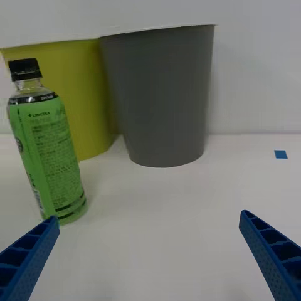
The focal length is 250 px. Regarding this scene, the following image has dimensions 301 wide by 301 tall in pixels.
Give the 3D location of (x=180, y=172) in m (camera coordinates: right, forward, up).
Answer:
(0.053, 0.430, -0.038)

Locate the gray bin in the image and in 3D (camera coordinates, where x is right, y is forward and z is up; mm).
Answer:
(163, 94), at (20, 385, 86)

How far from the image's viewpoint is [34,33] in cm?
57.7

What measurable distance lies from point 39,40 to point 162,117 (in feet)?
1.294

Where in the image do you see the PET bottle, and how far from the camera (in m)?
(46, 151), 0.283 m

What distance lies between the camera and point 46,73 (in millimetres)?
414

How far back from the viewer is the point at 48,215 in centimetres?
31.7

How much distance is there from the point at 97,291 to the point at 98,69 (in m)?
0.378

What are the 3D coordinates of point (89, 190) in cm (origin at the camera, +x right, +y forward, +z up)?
(-9.9, 40.0, -6.5)

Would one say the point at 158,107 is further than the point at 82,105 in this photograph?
No

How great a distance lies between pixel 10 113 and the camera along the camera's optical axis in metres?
0.265

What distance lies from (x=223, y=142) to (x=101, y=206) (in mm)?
306

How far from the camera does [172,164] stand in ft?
1.462

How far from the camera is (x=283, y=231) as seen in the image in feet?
0.919

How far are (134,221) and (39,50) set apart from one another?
31.1 centimetres

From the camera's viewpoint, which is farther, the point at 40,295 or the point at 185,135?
the point at 185,135

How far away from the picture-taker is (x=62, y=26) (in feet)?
1.815

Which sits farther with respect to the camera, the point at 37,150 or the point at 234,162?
the point at 234,162

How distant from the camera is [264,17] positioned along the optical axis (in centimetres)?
45.7
